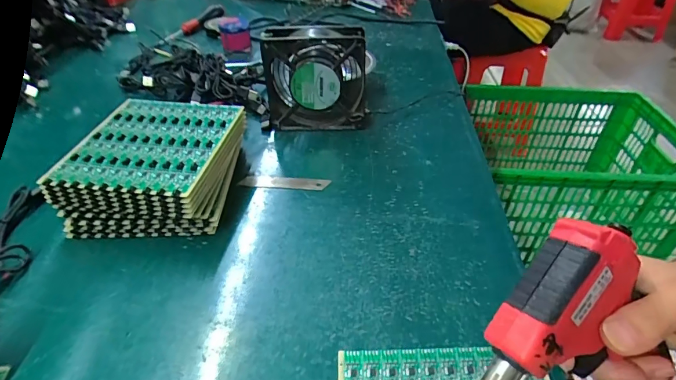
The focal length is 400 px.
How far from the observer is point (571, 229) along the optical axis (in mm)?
207

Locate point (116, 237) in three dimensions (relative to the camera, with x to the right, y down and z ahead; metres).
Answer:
(-0.212, 0.045, 0.386)

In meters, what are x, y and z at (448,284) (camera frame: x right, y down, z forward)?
(0.093, 0.080, 0.339)

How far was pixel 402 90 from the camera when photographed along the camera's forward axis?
61.0cm

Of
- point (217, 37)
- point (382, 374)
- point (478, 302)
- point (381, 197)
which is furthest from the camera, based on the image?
point (217, 37)

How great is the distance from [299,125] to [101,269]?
0.907 feet

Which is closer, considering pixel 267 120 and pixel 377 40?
pixel 267 120

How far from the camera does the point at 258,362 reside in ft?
0.956

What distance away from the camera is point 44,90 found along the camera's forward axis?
608mm

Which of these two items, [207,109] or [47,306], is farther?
[207,109]

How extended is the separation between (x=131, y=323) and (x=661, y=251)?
1.321 m

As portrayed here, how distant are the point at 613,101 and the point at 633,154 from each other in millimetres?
183

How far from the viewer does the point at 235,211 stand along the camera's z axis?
41.1 centimetres

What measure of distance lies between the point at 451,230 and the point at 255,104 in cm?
31.7

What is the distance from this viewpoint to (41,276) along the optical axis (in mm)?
354

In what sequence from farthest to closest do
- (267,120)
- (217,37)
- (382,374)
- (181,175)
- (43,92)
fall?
(217,37), (43,92), (267,120), (181,175), (382,374)

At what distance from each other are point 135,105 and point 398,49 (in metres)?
0.452

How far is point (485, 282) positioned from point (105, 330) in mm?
307

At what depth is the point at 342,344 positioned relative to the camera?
298mm

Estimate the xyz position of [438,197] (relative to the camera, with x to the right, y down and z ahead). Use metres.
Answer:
(0.104, 0.008, 0.417)

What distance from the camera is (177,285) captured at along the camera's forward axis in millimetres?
347

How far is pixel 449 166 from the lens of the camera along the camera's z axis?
461mm

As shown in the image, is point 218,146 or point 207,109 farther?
point 207,109
